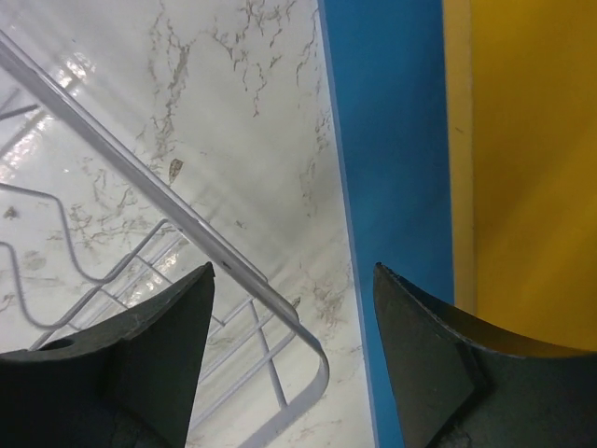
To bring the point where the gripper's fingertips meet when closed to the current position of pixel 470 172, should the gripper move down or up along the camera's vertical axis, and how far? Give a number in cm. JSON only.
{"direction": "up", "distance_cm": 3.7}

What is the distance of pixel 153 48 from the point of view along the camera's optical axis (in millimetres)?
210

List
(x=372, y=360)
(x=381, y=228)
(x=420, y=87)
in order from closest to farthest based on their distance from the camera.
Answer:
(x=420, y=87), (x=381, y=228), (x=372, y=360)

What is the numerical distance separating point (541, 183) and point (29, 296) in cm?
28.6

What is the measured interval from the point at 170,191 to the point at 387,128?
147 mm

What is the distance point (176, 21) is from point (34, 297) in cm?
19.6

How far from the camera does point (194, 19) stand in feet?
0.689

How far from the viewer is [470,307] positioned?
0.128 m

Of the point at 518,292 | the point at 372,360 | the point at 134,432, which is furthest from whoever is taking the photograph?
the point at 372,360

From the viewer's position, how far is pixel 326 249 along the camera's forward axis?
0.265m

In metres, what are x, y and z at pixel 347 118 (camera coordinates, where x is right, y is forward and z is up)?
(0.032, 0.233, 0.068)

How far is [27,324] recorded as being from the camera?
0.240 meters

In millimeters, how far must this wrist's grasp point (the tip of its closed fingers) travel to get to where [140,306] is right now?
63

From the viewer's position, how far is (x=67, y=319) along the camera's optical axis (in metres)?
0.241

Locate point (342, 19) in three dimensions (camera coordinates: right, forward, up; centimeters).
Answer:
(2.7, 21.6, 12.3)

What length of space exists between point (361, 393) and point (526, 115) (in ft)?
0.869

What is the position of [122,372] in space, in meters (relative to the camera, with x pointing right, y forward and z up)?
(-0.035, 0.072, -0.030)

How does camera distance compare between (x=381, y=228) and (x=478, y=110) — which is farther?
(x=381, y=228)

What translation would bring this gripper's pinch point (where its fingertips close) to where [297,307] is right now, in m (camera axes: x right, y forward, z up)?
(0.002, 0.125, -0.041)

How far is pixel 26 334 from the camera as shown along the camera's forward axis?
24.1 centimetres

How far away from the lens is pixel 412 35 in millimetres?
225

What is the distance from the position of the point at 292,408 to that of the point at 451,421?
0.250 metres

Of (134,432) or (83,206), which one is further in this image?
(83,206)

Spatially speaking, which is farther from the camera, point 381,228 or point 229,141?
point 381,228

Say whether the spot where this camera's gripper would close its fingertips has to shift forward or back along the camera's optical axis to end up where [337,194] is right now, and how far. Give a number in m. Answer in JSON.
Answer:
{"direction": "forward", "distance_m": 0.106}

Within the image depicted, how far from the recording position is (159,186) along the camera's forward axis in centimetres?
23.0

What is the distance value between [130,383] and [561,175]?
13.7 cm
